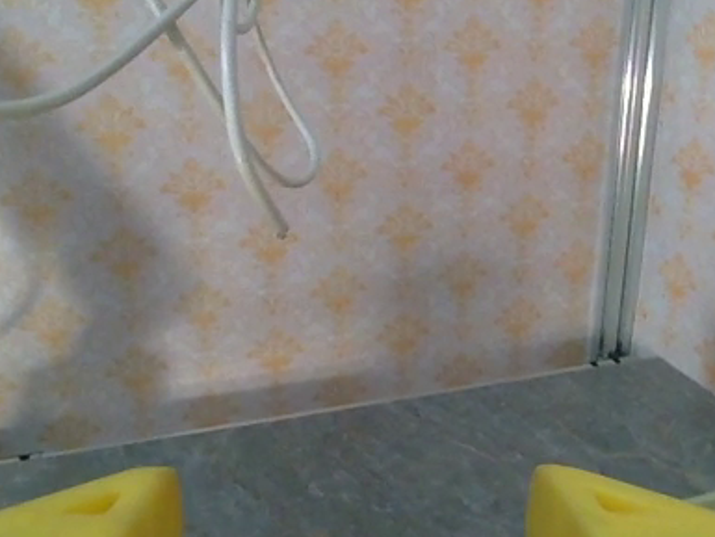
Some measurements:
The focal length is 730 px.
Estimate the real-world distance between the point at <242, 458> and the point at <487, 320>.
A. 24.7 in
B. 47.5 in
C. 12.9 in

C.

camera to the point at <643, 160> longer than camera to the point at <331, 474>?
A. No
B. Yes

B.

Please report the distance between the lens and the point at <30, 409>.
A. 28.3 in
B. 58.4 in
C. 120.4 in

A.

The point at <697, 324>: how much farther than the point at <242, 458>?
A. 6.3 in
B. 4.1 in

B.

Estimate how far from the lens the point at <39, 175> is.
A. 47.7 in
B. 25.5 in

B.

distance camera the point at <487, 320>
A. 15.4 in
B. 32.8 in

B.

